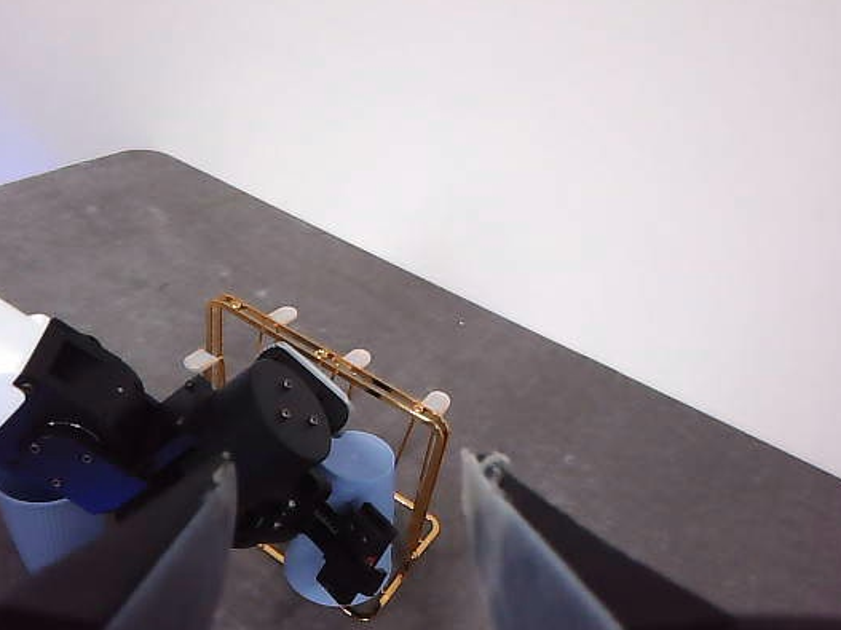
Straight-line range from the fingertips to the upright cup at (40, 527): 435 millimeters.
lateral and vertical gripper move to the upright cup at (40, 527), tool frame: Left: 217 millimeters, down: 225 millimeters.
